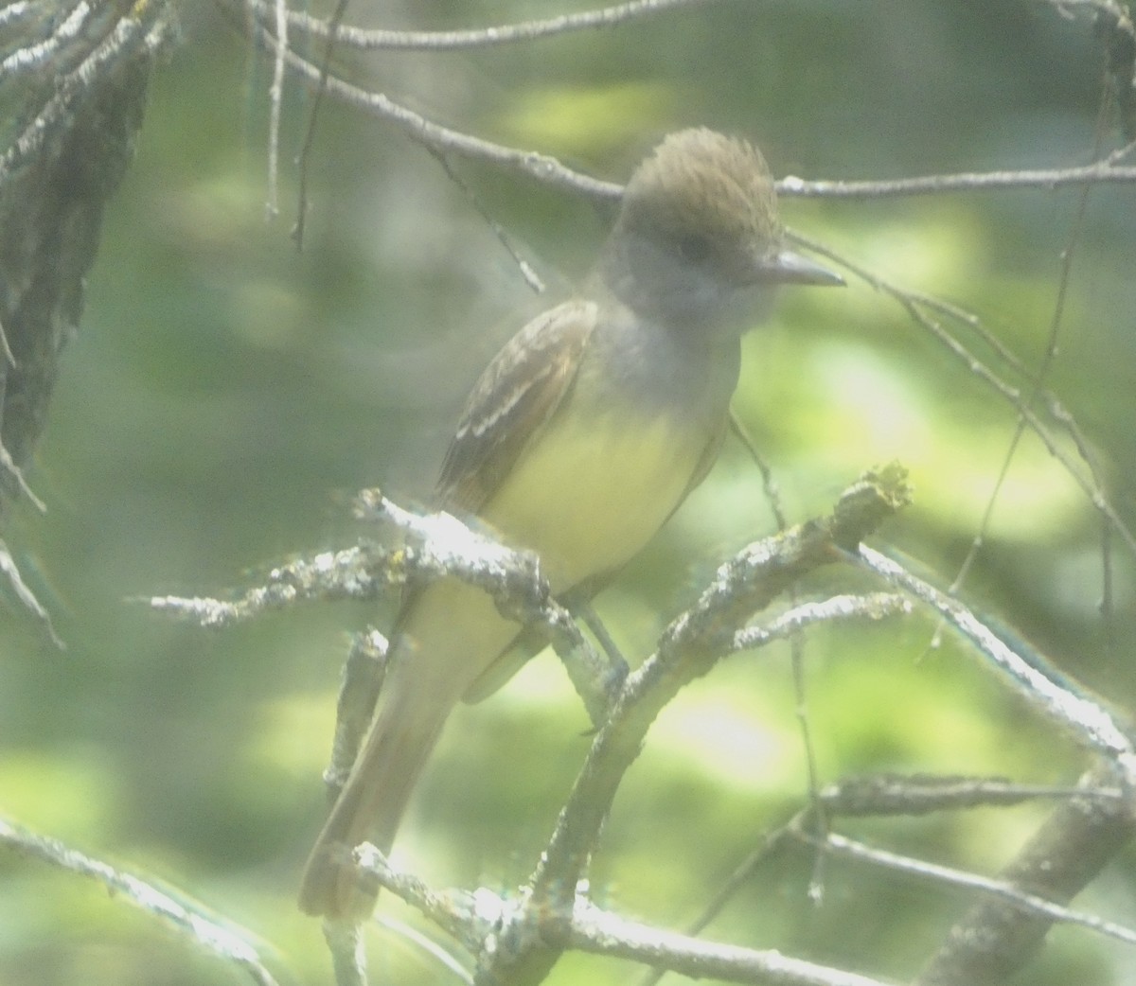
Operator: the depth at point (1030, 836) (inches)?
Robot: 19.8 inches
Operator: Depth of the bird at (573, 451) from the viewer (inches)?
Robot: 23.6 inches
Operator: the camera and point (94, 484) less than 38 inches apart? (yes/no)
Robot: yes
Operator: How far would I have to move to get from point (94, 484) to the bird at (573, 451) in a straight line (inches)?
Robot: 5.4 inches
Operator: How far is point (662, 481) to point (1030, 836) (inches)?
Robot: 5.2 inches
Operator: From the camera, how far is point (662, 481) (inches)?
Robot: 23.6 inches
Operator: Give the depth of point (673, 254) relative to the camera. (Unit: inches)
Robot: 23.9 inches
